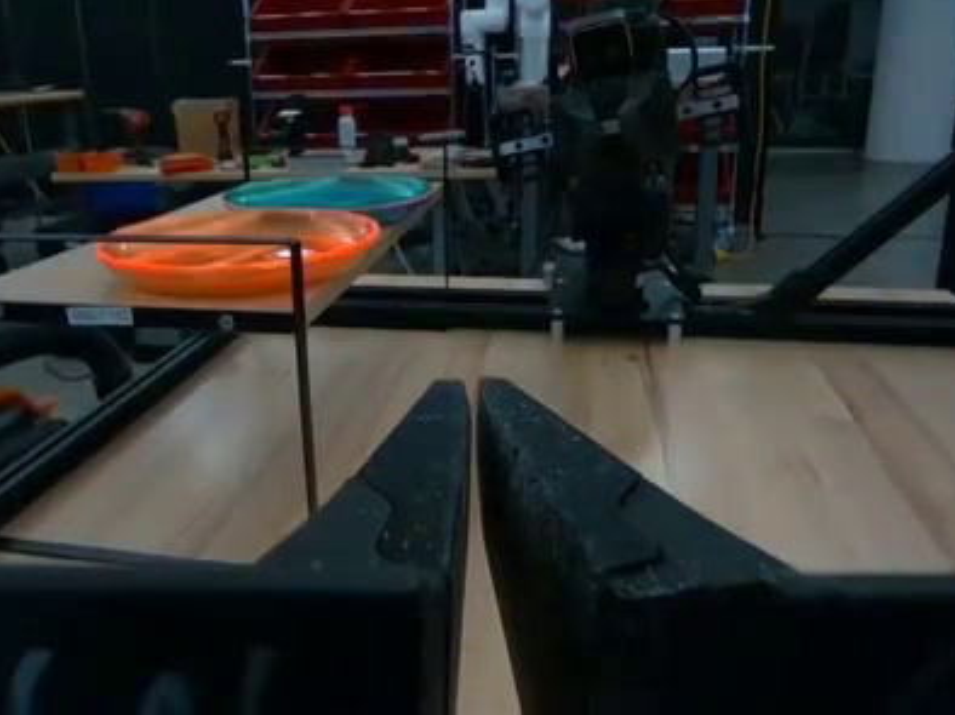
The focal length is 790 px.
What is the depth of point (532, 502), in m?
0.080
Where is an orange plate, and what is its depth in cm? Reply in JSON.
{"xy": [199, 267], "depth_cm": 37.8}
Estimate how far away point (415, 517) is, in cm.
6.7
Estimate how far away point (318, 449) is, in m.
0.544
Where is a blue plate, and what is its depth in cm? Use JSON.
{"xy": [384, 197], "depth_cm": 57.9}
